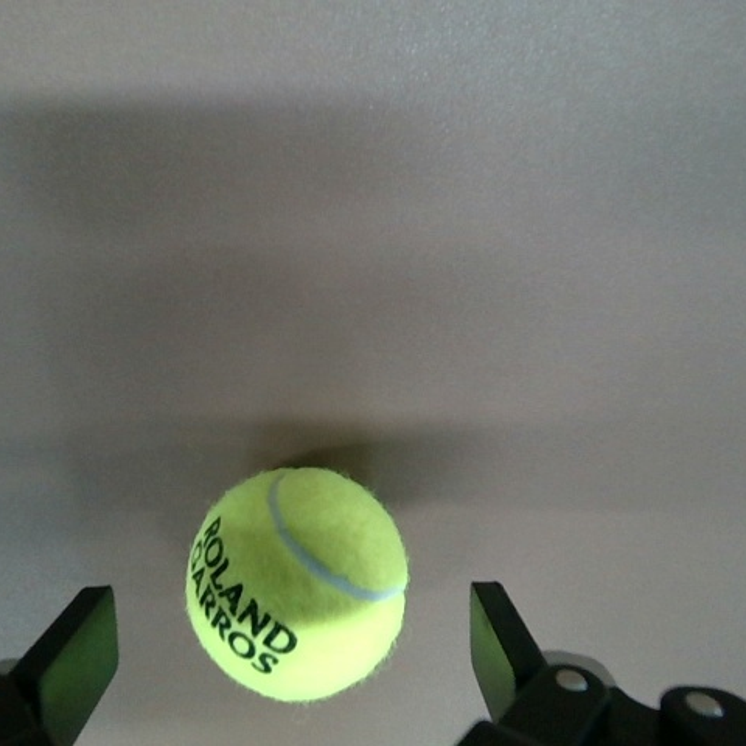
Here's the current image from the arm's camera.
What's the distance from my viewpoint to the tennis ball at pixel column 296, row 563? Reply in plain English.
The estimated depth of the tennis ball at pixel column 296, row 563 from the camera is 16 cm.
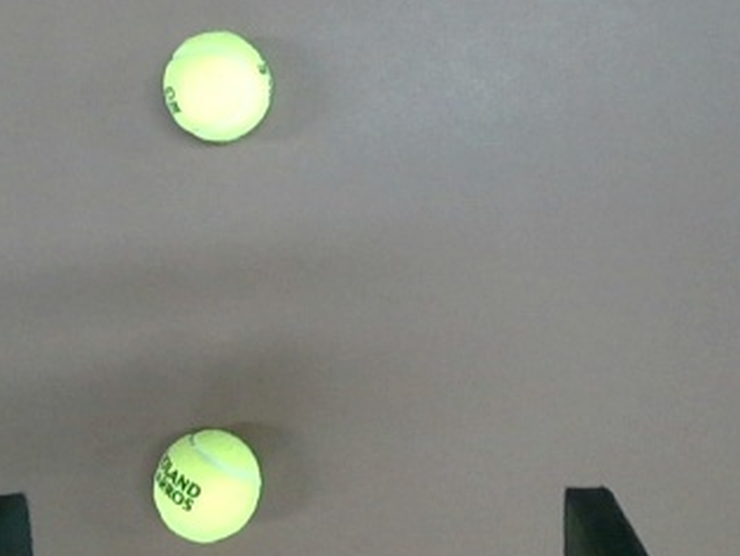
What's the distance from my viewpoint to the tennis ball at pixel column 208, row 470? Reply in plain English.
The estimated depth of the tennis ball at pixel column 208, row 470 from the camera is 55 cm.
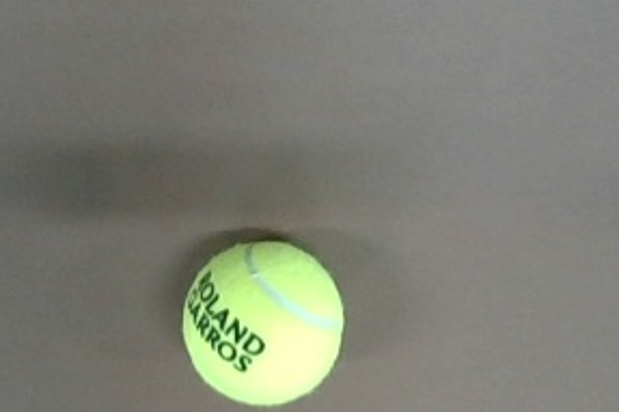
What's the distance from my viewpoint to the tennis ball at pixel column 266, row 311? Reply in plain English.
The estimated depth of the tennis ball at pixel column 266, row 311 from the camera is 32 cm.
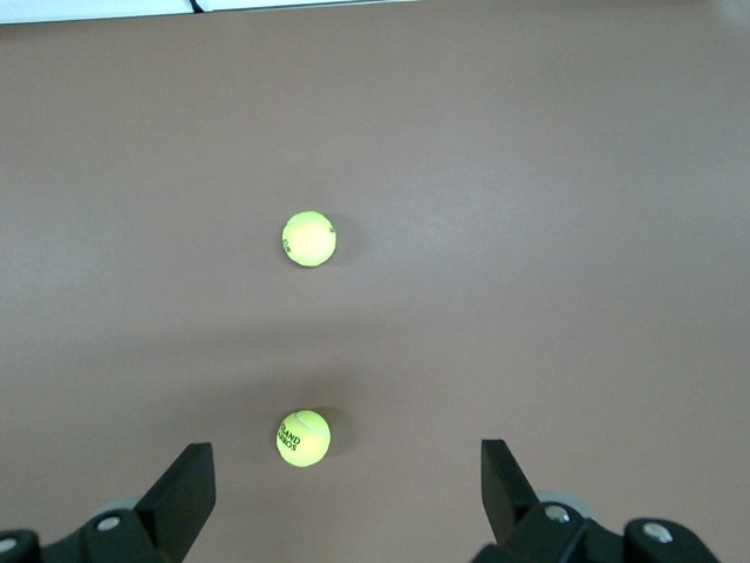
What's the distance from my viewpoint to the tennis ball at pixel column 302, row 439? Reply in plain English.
The estimated depth of the tennis ball at pixel column 302, row 439 from the camera is 55 cm.
